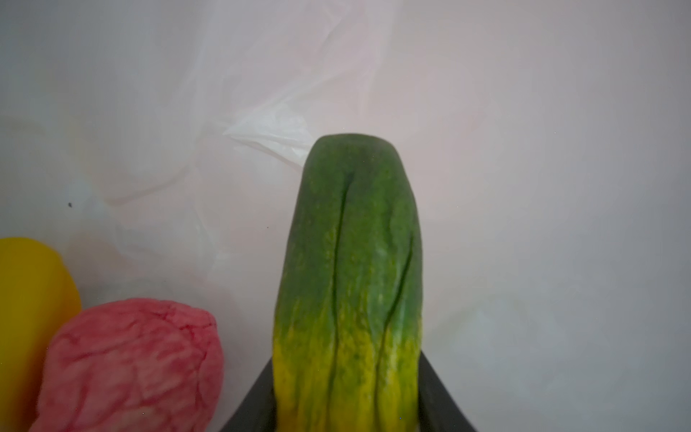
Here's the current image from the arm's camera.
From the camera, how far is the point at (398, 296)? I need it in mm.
64
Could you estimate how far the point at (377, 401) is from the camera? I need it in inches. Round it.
2
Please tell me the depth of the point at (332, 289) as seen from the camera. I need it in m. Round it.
0.06
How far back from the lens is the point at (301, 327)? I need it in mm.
60
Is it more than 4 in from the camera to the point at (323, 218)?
No.
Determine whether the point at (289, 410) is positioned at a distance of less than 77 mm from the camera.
Yes.
